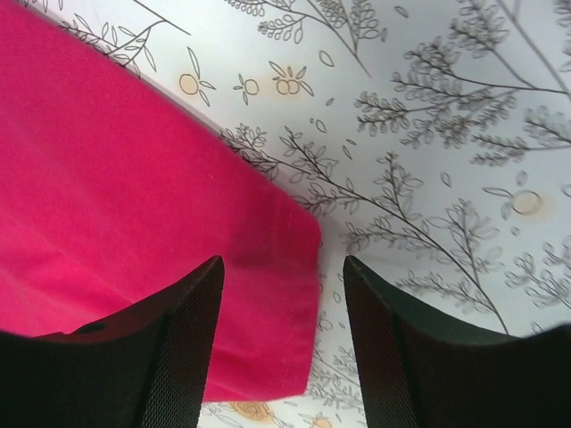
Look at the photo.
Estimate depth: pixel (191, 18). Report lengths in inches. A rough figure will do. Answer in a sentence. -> Its depth is about 5 inches.
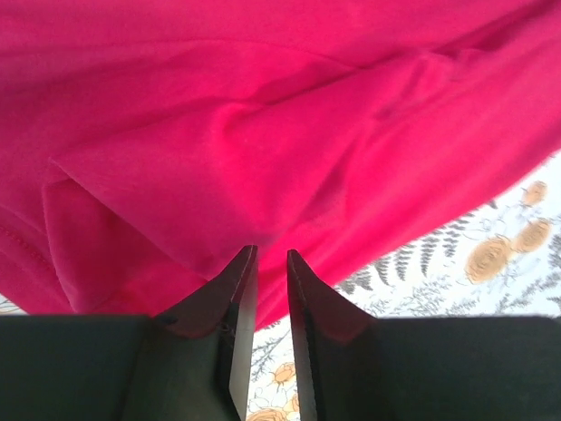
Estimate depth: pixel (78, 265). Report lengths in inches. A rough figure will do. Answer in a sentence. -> Its depth is about 6 inches.
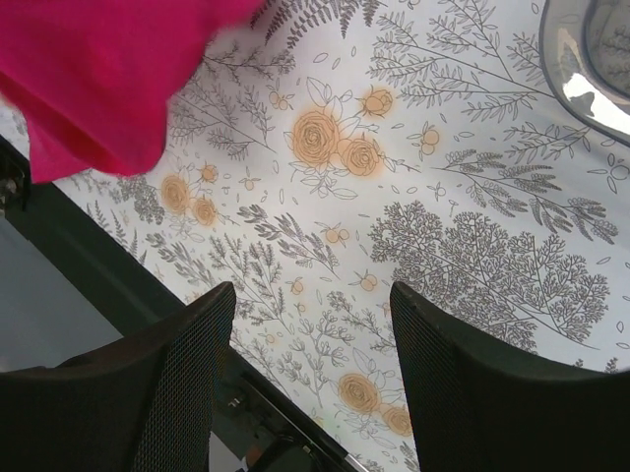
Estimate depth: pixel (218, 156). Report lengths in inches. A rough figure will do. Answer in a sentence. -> Its depth is about 14 inches.
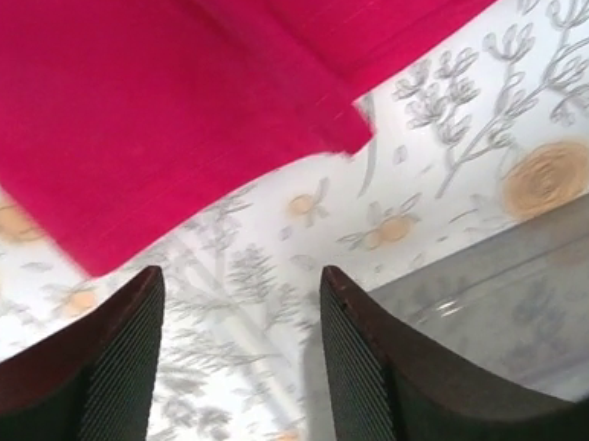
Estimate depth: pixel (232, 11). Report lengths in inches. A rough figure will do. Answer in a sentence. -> Its depth is about 7 inches.
